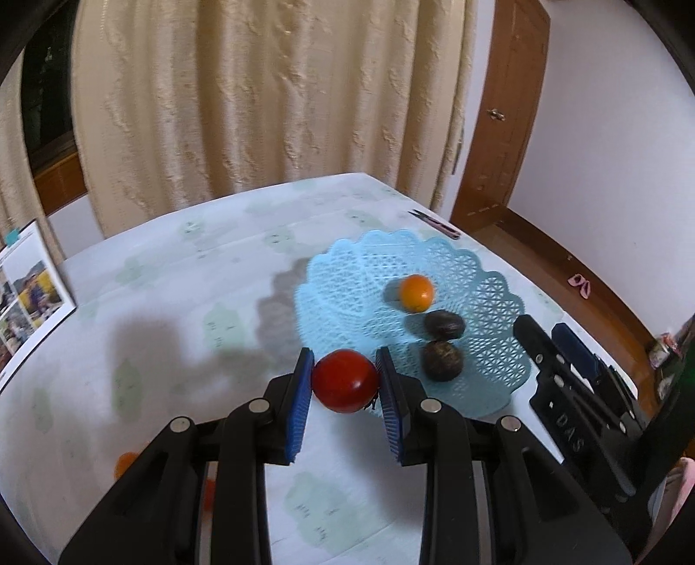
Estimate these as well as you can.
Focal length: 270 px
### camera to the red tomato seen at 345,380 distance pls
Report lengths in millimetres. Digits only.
107

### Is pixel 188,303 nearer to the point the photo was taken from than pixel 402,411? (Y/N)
N

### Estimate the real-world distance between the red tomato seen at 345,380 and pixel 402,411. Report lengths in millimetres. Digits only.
37

